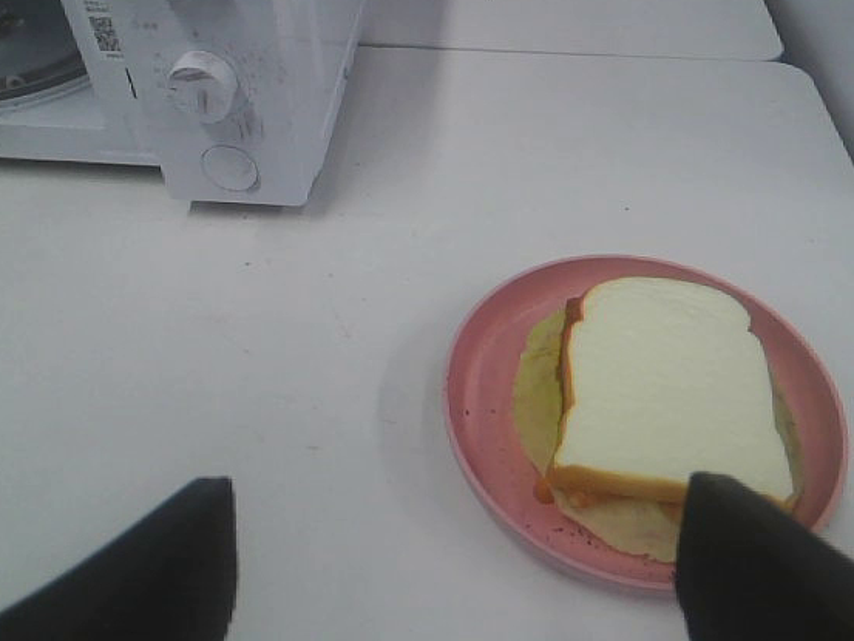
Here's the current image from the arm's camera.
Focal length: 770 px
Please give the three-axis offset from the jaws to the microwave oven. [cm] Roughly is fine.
14 centimetres to the left, 4 centimetres up, 36 centimetres forward
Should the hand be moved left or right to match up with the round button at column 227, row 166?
Left
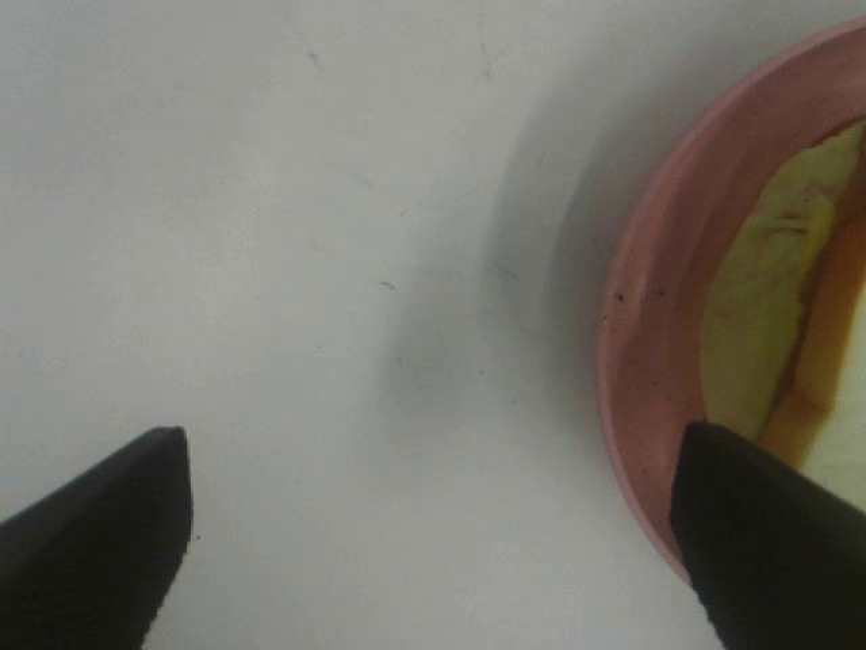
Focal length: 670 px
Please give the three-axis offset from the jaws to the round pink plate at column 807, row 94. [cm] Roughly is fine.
12 centimetres to the right, 6 centimetres up, 12 centimetres forward
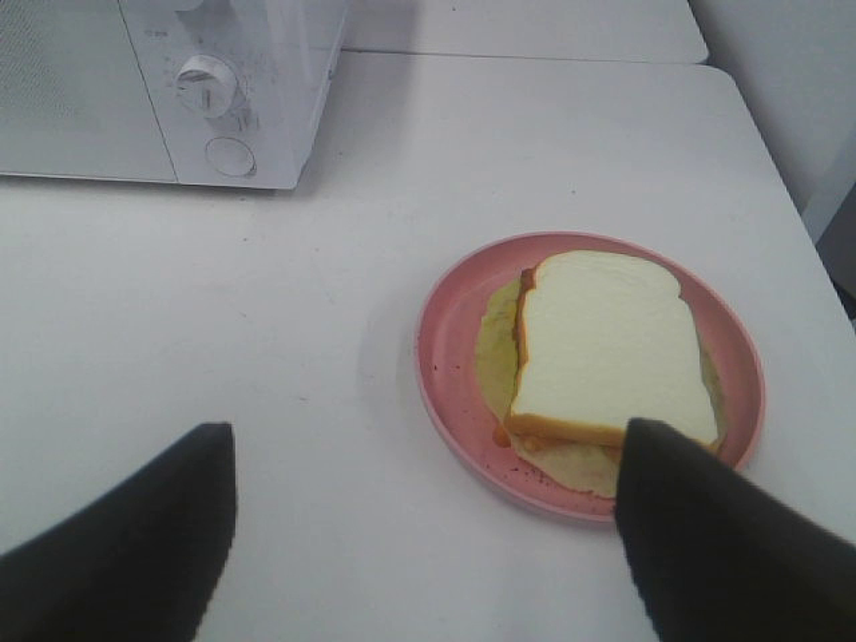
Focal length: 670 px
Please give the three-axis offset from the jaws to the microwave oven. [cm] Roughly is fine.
15 centimetres to the left, 4 centimetres up, 37 centimetres forward
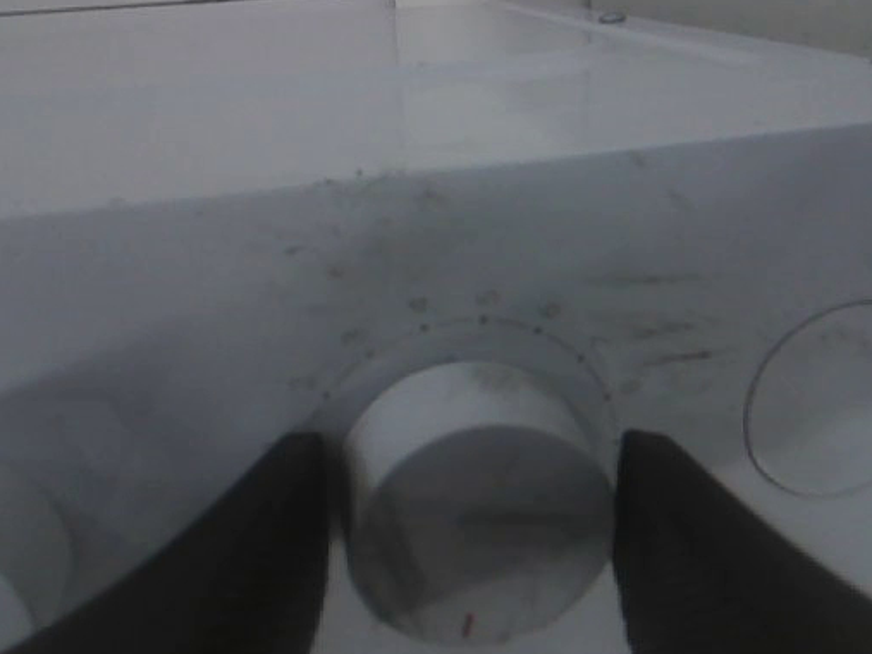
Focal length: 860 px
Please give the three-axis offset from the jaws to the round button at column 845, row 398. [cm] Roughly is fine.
6 centimetres to the right, 0 centimetres up, 2 centimetres forward
